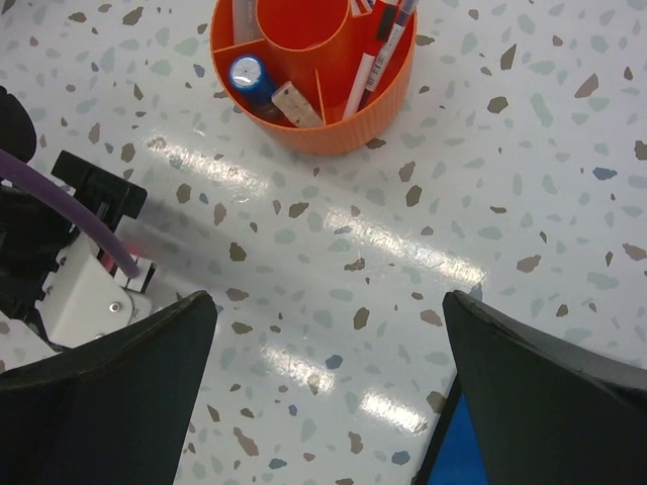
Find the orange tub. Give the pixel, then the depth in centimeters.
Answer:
(334,141), 30.3 centimeters

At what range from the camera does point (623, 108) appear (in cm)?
34.8

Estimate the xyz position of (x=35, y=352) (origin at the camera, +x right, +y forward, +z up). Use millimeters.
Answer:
(-285, 379, -100)

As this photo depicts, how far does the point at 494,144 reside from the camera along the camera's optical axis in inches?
13.99

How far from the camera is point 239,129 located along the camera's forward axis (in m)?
0.38

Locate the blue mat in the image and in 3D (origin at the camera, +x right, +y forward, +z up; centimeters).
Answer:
(450, 459), at (10.0, 33.3, -17.8)

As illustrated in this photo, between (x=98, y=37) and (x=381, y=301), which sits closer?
(x=381, y=301)

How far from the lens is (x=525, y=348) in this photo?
0.09 m

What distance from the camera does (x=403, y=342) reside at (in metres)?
0.35

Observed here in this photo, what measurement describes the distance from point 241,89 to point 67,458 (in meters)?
0.27

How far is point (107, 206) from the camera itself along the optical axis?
10.48 inches

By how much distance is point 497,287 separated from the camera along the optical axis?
347 millimetres

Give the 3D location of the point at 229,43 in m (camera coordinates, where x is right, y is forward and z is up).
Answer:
(-0.079, 0.308, 0.160)

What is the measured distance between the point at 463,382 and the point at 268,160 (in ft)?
0.96

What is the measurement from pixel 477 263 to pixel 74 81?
0.43 meters

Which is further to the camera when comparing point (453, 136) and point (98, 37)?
point (98, 37)

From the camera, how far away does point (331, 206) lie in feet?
1.20

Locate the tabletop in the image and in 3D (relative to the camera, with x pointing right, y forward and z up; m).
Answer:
(526, 152), at (0.174, 0.353, 0.086)

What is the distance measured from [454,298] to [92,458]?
0.11 metres
